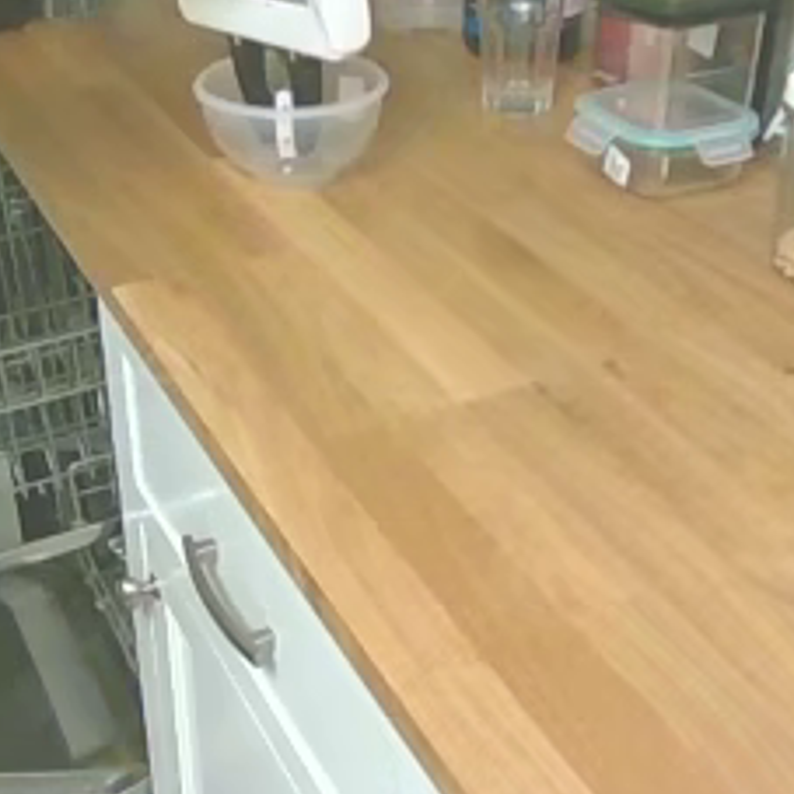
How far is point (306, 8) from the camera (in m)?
1.032
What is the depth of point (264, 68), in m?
1.143
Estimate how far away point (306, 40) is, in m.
1.048
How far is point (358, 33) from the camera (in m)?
1.035
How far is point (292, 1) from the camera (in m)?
1.041
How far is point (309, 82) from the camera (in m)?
1.093
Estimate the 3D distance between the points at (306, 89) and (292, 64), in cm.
2.2
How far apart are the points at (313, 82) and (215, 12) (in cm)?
10.5
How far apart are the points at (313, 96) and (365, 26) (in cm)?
8.9
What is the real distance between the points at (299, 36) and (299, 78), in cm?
4.4
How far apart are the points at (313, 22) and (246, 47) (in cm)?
10.8
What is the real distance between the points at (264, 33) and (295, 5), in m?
0.053
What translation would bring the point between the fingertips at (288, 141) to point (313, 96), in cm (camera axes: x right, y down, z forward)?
2.3, -3.0, -5.2
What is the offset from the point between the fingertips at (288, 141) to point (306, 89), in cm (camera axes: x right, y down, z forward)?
1.8, -3.4, -6.2
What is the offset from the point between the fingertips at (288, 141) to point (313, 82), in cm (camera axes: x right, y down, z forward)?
2.4, -4.0, -6.0
